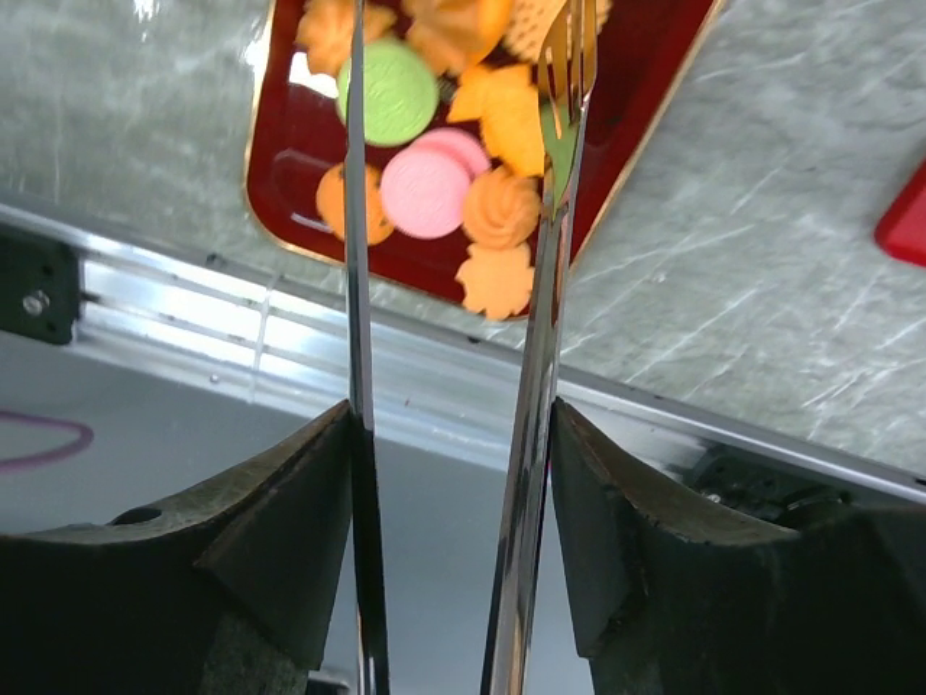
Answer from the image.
- Answer false or true: in the wrist camera view, the gripper is to the left of the small silver screw located at (36, 303).
Options: true | false
- false
- From the camera's view, a person staring at the small silver screw located at (36, 303) hears 'look at the orange cookie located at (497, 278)'. Which way do they turn, left or right?
Options: right | left
- right
- If I push the tray located at (651, 39) from its right side, will it move away from the centre or toward the centre of the photo?
Options: toward the centre | away from the centre
- toward the centre
